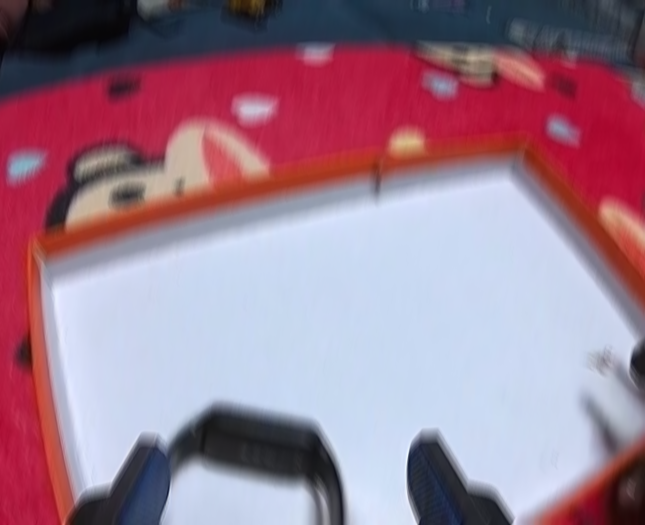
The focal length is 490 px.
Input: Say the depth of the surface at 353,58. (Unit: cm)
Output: 40.7
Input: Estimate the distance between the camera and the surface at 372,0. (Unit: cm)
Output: 151.2
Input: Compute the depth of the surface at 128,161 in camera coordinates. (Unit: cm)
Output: 28.8
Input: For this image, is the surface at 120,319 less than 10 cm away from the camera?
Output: no
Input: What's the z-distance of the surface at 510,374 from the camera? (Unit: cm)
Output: 21.5
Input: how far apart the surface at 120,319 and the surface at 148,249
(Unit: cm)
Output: 4.0
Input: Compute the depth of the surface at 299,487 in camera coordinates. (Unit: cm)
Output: 17.0
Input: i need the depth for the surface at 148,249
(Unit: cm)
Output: 23.0
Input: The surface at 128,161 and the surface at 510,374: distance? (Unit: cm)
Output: 25.3
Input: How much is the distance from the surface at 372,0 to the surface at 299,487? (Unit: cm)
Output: 168.5
